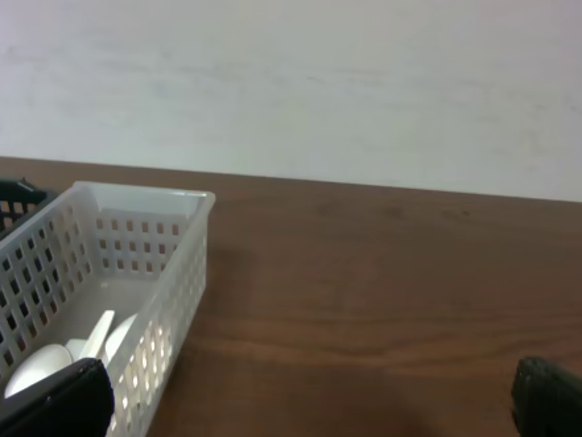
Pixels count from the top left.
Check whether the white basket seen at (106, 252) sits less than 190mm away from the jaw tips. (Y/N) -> N
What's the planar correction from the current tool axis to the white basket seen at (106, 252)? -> left: 178mm; down: 101mm
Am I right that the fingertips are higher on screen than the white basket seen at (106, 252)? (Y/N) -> N
